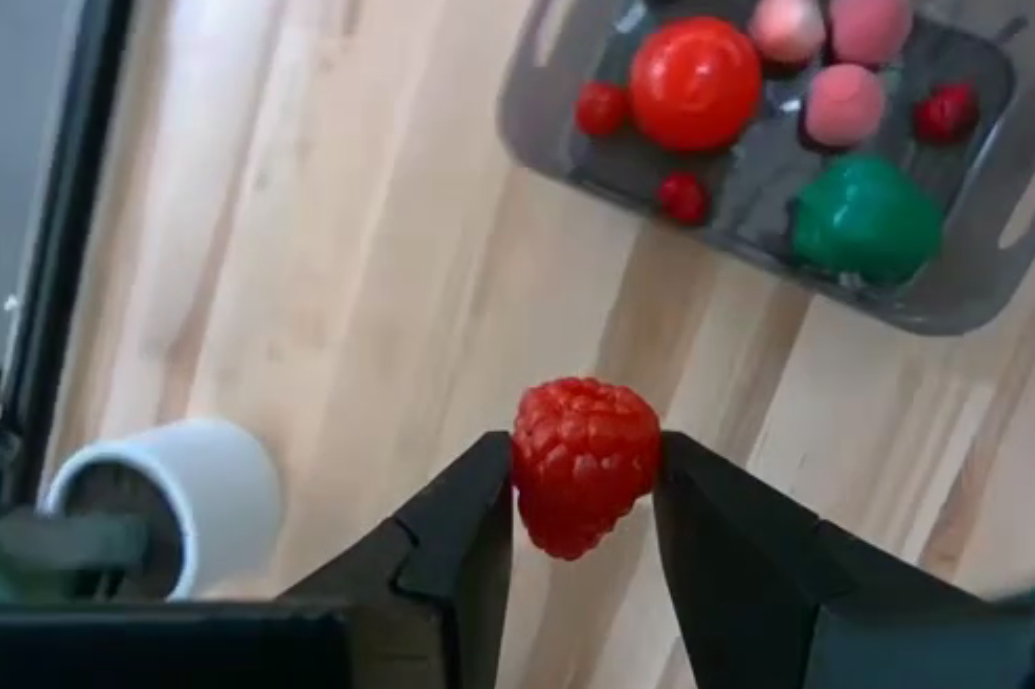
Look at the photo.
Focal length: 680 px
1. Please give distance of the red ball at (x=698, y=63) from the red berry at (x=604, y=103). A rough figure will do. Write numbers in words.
Forty-eight millimetres
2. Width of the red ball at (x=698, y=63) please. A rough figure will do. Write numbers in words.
Fifty-three millimetres
